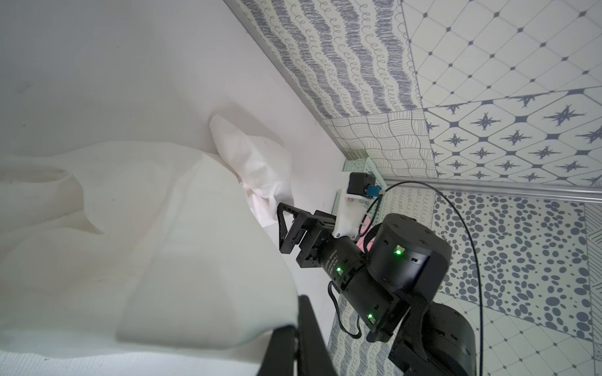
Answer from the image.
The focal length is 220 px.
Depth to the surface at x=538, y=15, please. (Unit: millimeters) Close to 294 mm.
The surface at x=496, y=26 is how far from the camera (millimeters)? I'd estimate 319 mm.
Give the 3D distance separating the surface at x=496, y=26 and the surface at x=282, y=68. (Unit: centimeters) It's about 38.6 cm.
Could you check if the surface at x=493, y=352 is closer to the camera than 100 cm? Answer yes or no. yes
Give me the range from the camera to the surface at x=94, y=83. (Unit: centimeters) Depth: 25.6 cm.
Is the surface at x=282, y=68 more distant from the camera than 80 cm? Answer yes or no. no
